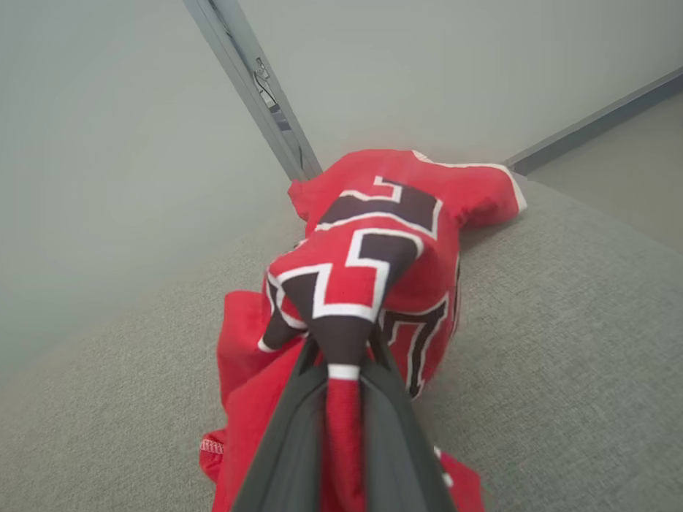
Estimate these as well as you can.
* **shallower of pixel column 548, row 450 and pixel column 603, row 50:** pixel column 548, row 450
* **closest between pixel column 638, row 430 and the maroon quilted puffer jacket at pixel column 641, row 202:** not in this picture
